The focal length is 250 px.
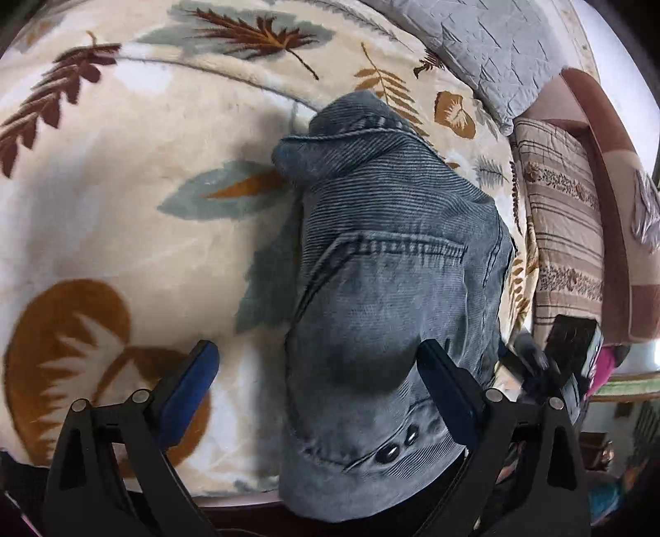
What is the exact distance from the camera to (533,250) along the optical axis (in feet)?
1.338

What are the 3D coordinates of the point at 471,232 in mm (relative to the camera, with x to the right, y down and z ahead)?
(85, -21, 121)

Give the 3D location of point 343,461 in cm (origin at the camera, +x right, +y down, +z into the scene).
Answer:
(1.1, 8.3, 8.7)

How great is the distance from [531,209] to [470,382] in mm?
606

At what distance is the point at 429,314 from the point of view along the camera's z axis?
107mm

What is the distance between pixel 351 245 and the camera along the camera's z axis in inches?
3.56

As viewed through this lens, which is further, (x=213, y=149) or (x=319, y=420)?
(x=213, y=149)

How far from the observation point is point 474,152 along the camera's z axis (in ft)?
1.035

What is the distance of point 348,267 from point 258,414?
90 mm

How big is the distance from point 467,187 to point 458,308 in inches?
2.60

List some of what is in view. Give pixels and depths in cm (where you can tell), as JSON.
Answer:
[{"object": "grey-blue denim pants", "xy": [388, 289], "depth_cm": 9.4}, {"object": "leaf-patterned blanket", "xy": [124, 215], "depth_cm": 8.9}, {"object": "grey quilted pillow", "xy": [487, 46]}, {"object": "striped brown cushion", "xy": [561, 231]}]

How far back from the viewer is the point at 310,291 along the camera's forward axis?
96mm

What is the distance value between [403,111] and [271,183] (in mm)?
186

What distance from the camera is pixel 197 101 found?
110mm

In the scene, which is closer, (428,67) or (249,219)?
(249,219)

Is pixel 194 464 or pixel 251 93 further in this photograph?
pixel 251 93

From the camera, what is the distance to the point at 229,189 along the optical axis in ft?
0.387

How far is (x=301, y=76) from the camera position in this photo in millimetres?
152
